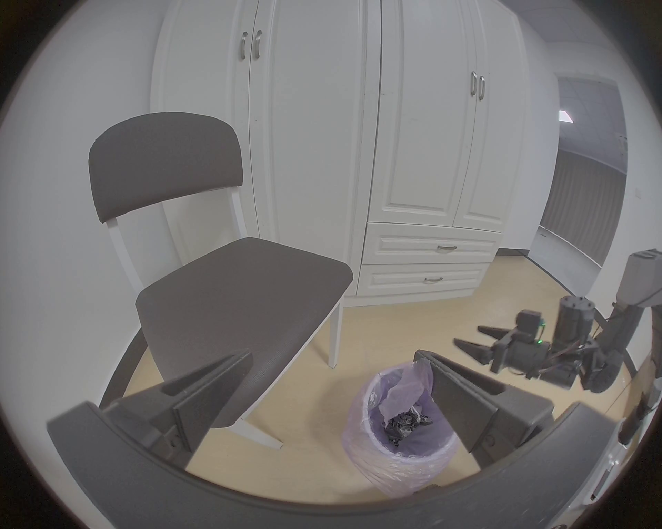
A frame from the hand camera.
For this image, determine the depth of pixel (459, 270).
0.824 meters
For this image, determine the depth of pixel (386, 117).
0.452 meters
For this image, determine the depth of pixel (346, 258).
0.731 meters
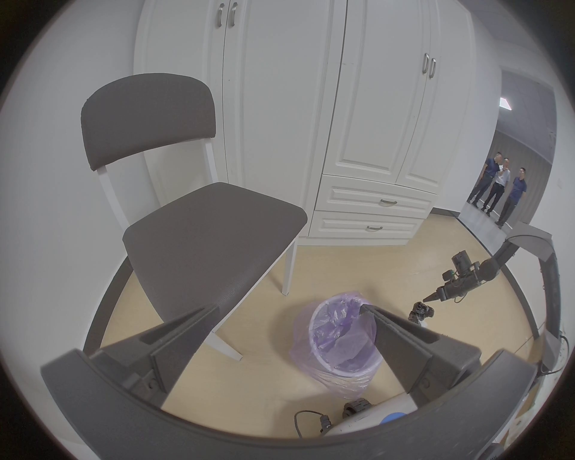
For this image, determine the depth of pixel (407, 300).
0.658 meters
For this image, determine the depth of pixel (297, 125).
0.503 meters
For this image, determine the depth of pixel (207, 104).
0.364 meters
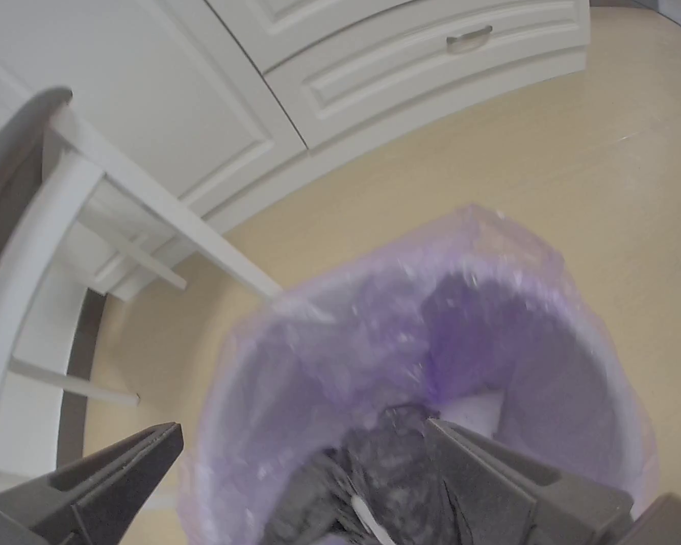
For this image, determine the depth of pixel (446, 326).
0.147 meters
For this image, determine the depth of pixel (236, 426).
0.140 meters
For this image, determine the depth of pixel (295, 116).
0.477 meters
